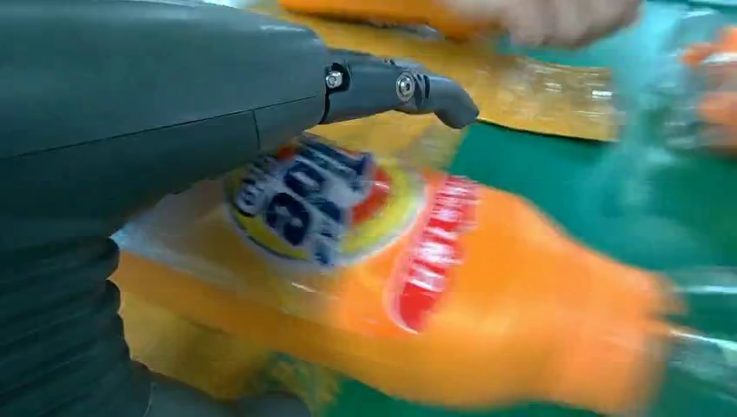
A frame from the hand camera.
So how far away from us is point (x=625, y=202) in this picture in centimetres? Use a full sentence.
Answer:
From where the picture was taken, point (x=625, y=202) is about 22.9 centimetres away.
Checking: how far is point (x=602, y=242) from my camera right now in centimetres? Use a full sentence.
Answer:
Along the camera's viewing axis, point (x=602, y=242) is 20.8 centimetres out.
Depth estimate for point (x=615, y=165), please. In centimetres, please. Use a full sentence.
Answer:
The range from the camera to point (x=615, y=165) is 25.1 centimetres.
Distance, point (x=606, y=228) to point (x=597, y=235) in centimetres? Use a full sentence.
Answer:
Between point (x=606, y=228) and point (x=597, y=235), the distance is 0.9 centimetres.
